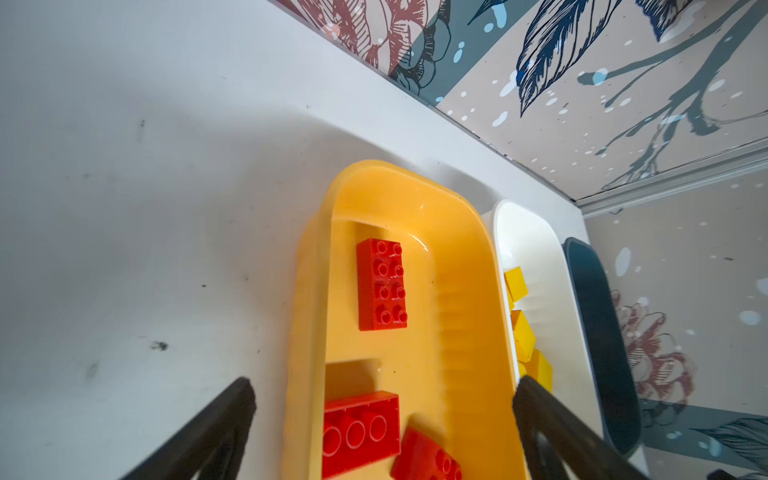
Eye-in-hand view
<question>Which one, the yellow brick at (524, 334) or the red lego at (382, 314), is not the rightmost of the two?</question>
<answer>the red lego</answer>
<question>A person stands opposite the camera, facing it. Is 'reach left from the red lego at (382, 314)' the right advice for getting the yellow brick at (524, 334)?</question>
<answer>yes</answer>
